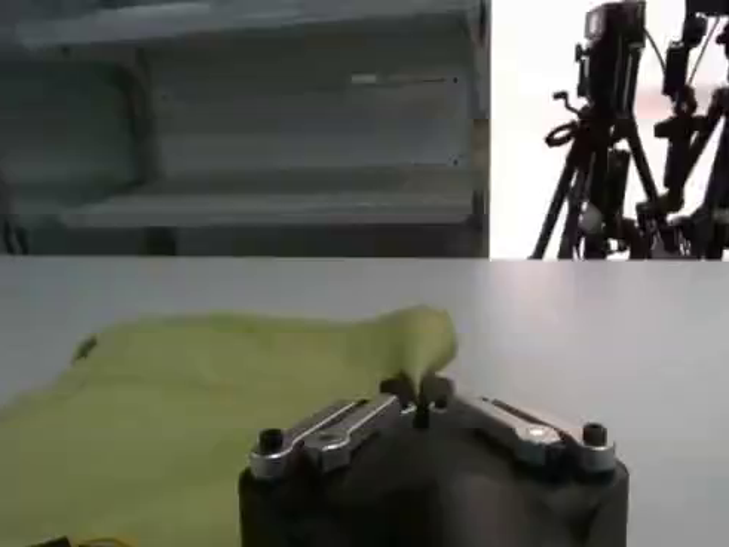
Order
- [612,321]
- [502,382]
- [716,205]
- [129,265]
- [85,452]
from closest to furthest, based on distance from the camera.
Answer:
1. [85,452]
2. [502,382]
3. [612,321]
4. [129,265]
5. [716,205]

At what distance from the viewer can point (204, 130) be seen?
1.362 m

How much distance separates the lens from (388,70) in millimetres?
1196

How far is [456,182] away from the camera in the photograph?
1.065 m

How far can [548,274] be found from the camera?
1.349 feet

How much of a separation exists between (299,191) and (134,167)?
0.547 metres

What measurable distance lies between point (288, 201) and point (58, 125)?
56.1cm

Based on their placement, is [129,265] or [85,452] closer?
[85,452]

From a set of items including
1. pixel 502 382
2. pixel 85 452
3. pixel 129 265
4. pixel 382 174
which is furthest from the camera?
pixel 382 174

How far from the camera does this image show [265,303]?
399mm

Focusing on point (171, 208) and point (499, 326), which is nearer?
point (499, 326)

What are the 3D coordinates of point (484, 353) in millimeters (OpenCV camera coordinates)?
(75, 49, 301)

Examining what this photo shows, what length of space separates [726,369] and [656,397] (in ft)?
0.182

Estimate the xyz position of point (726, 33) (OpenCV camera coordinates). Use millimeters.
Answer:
(679, -450, 868)

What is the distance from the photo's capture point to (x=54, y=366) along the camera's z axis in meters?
0.337

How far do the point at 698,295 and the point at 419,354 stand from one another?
9.93 inches

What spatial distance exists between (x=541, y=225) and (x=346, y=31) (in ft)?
2.213

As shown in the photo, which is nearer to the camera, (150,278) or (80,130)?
(150,278)

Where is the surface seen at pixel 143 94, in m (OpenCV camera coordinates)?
(-0.585, -0.475, 1.361)

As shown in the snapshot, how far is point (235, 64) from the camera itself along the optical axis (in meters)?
1.281

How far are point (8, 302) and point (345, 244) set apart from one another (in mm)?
923

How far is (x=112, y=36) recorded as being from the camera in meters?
0.972

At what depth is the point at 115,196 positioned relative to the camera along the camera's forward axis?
1.250 meters
